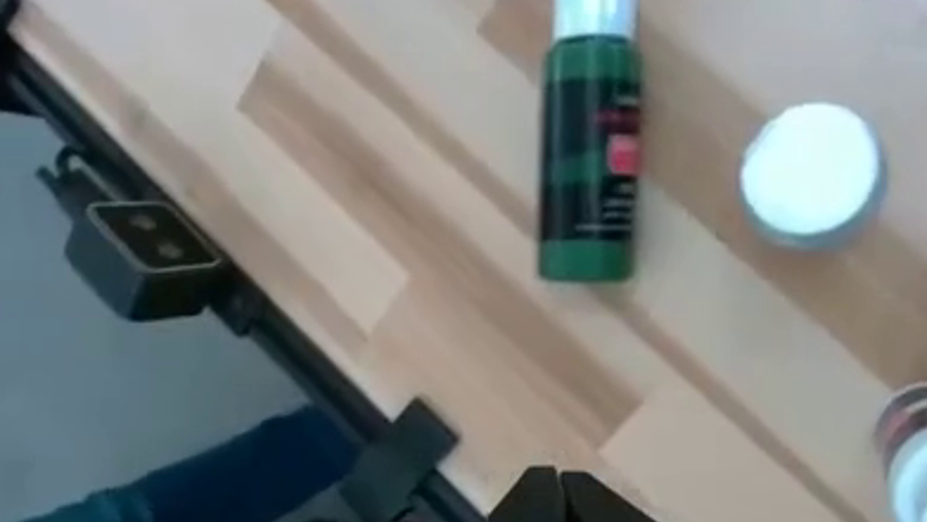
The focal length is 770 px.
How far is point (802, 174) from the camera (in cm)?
16.0
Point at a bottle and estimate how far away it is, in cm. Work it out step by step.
Pixel: (591, 107)
Edges: (544, 122), (639, 124)
Apparent size = √((639 − 544)² + (124 − 122)²) = 95 px
True size ≈ 3.1 cm
Depth = focal length × true size ÷ apparent size = 770 × 3.1 ÷ 95 = 25.1 cm
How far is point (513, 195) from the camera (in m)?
0.29
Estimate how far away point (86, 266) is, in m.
0.31
